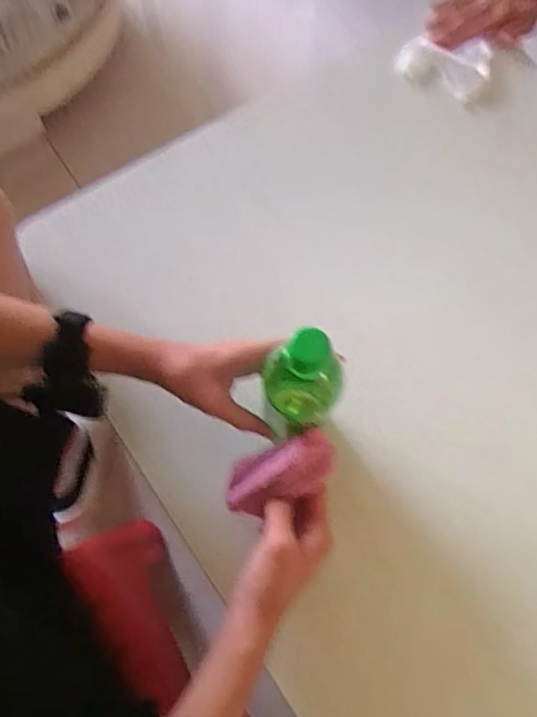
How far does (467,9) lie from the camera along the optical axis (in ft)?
2.54

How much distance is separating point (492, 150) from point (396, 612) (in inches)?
21.66

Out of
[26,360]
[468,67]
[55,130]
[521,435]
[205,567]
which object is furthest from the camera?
[55,130]

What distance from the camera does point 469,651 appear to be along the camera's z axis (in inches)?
18.80

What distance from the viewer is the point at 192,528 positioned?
1.708ft

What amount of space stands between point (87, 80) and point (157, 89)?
40.1 centimetres

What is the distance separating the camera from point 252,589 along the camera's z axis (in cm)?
41.2

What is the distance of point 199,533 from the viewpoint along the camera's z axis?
0.52 metres

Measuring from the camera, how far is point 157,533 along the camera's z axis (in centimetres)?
89.4

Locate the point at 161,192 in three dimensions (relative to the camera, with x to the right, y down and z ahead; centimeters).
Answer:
(-13.5, -21.0, 66.8)

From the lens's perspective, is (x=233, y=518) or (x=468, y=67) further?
(x=468, y=67)

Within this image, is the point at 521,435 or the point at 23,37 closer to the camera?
the point at 521,435

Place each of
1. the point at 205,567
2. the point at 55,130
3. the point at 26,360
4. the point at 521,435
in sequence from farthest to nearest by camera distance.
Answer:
1. the point at 55,130
2. the point at 521,435
3. the point at 205,567
4. the point at 26,360

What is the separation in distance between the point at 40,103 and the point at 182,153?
586 millimetres

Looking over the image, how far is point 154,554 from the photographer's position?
2.706ft

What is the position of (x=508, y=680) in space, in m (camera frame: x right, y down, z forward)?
(0.213, 0.285, 0.468)

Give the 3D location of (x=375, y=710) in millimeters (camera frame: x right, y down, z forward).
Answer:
(93, 305, 458)

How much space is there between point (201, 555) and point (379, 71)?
2.091ft

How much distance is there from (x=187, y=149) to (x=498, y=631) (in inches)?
25.18

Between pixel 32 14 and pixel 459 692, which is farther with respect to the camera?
pixel 32 14

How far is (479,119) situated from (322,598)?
594 millimetres

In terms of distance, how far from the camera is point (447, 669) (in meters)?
0.47

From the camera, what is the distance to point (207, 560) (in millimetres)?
511
